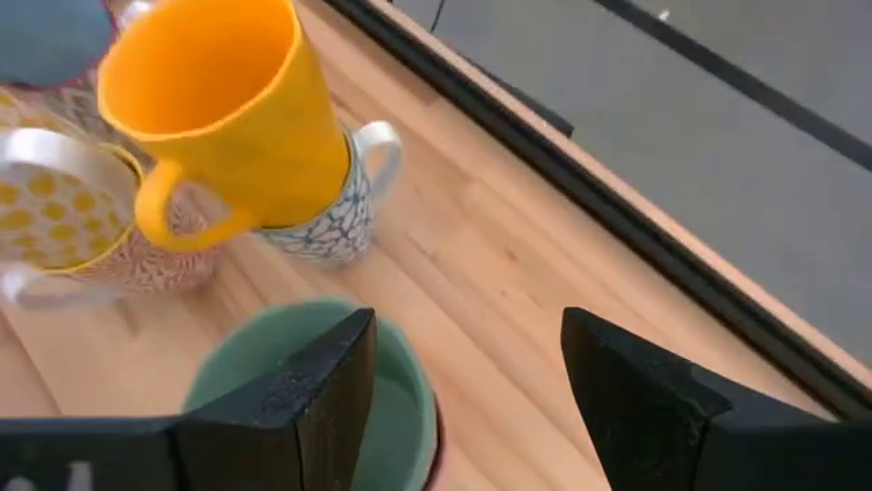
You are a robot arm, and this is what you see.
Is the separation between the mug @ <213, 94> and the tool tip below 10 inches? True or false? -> true
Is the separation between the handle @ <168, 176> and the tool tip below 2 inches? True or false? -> false
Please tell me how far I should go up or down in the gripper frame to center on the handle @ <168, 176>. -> up 0.8 inches
